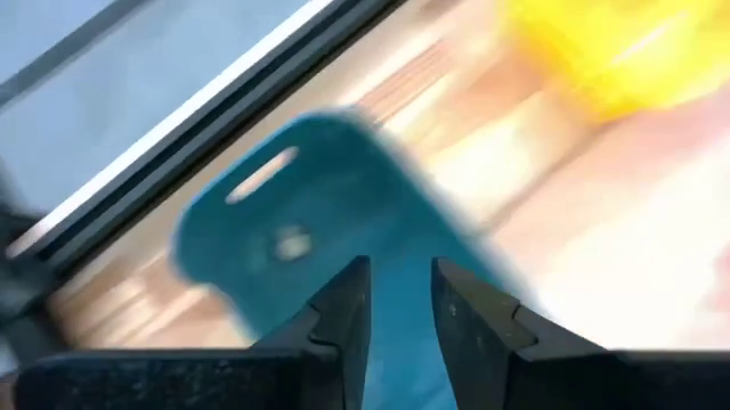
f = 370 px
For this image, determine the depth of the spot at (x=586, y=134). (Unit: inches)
8.2 in
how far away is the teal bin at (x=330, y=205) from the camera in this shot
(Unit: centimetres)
20.7 cm
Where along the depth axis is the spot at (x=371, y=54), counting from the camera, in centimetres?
22.5 cm
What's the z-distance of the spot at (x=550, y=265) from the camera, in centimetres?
19.8 cm
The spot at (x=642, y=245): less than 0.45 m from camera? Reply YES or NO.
YES
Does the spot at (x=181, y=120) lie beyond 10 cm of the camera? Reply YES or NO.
YES
